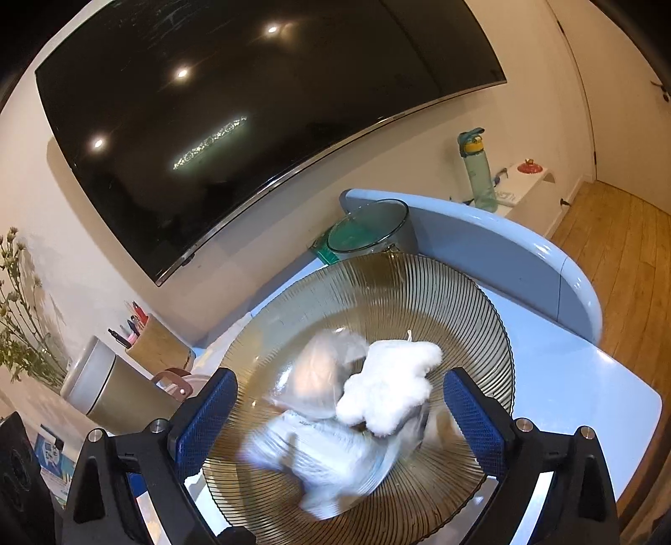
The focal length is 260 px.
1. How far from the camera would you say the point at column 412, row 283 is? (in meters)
Roughly 0.253m.
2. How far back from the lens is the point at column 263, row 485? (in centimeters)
Roughly 17.8cm.
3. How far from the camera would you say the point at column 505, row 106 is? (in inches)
Roughly 22.4in.
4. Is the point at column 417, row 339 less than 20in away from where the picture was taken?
Yes.
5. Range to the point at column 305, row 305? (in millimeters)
Roughly 299mm.
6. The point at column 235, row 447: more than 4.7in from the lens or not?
Yes.
